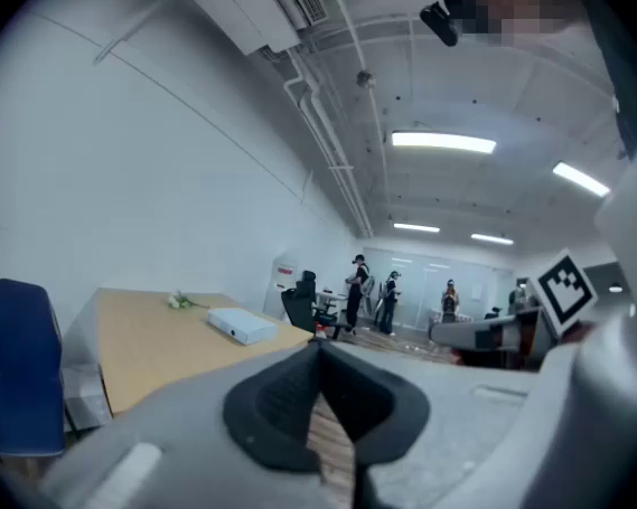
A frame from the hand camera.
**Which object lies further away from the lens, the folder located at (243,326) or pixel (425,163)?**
Pixel (425,163).

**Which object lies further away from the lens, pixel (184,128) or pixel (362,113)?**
Pixel (362,113).

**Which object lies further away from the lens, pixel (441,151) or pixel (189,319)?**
Pixel (441,151).

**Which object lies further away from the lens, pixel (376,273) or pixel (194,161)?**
Pixel (376,273).

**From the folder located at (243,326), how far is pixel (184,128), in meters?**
1.54m.

